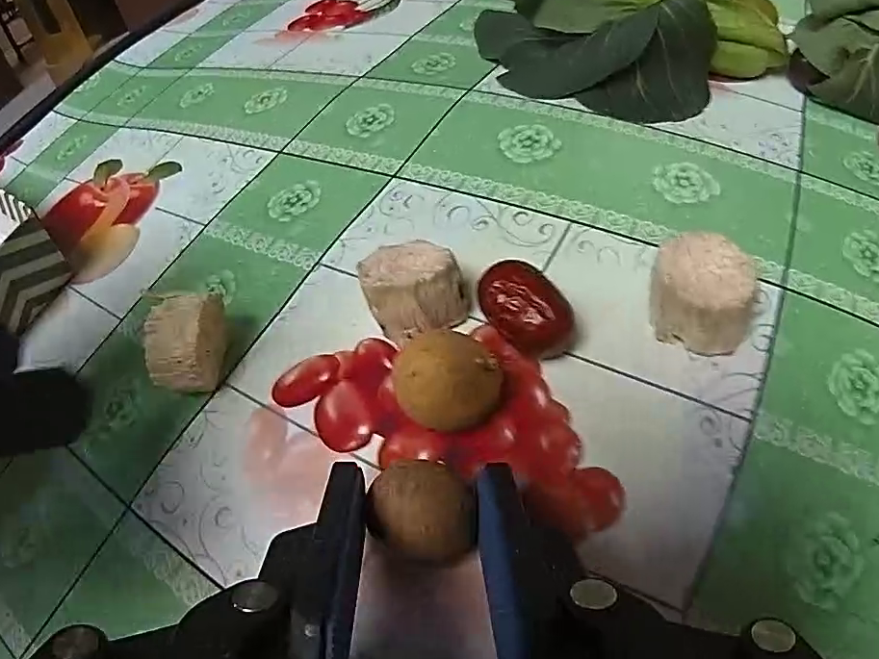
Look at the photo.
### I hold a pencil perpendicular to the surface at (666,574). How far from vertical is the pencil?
0 degrees

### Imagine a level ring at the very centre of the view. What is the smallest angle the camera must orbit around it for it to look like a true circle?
38 degrees

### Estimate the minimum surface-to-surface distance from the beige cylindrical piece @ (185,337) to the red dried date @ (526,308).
0.07 metres

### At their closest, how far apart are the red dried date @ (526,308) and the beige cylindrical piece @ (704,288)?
0.02 metres

